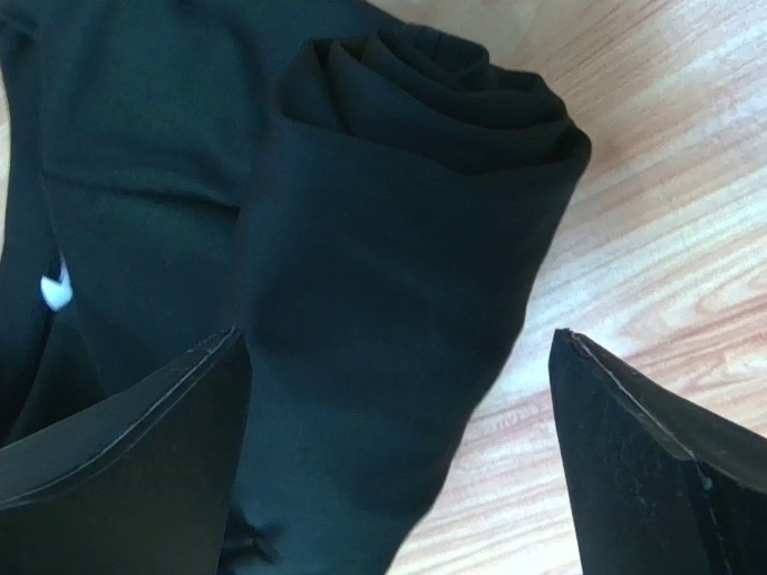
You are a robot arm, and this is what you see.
How far must the arm move sideways so the gripper is aligned with the black fabric near (293,176)?
A. right 1 inch B. left 1 inch
Answer: B.
